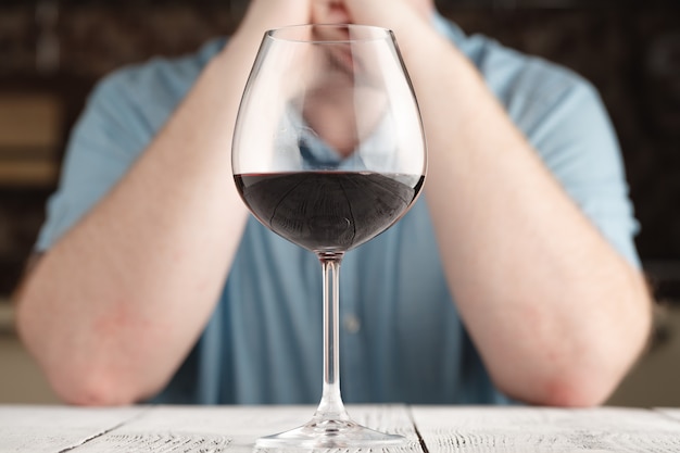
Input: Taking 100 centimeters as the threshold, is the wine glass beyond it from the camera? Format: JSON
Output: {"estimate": false}
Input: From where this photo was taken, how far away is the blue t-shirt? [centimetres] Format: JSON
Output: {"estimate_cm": 116.0}
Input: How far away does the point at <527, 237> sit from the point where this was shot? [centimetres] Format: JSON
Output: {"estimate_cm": 101.2}
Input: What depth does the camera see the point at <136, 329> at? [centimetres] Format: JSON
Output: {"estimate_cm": 103.0}
